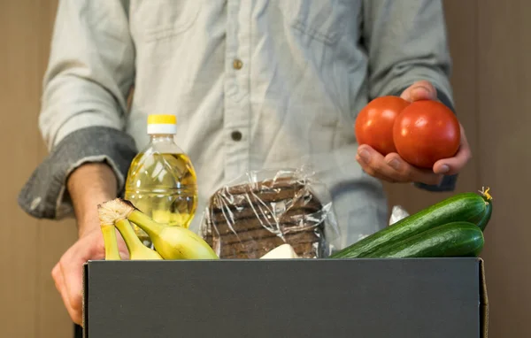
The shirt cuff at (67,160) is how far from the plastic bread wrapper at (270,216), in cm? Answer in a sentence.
A straight line from the plastic bread wrapper at (270,216) to the shirt cuff at (67,160) would be 27.8 cm long.

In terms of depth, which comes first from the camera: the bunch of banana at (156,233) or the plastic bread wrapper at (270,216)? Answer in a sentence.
For the bunch of banana at (156,233) versus the plastic bread wrapper at (270,216), closer to the camera is the bunch of banana.

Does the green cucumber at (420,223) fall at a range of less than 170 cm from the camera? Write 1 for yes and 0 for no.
1

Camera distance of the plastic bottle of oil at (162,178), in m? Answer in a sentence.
The z-distance from the camera to the plastic bottle of oil at (162,178) is 1.297 m.

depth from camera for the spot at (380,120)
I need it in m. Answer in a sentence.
Looking through the camera, the spot at (380,120) is about 1.328 m away.

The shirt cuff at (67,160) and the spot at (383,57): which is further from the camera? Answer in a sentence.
As for the shirt cuff at (67,160) and the spot at (383,57), the farther away is the spot at (383,57).

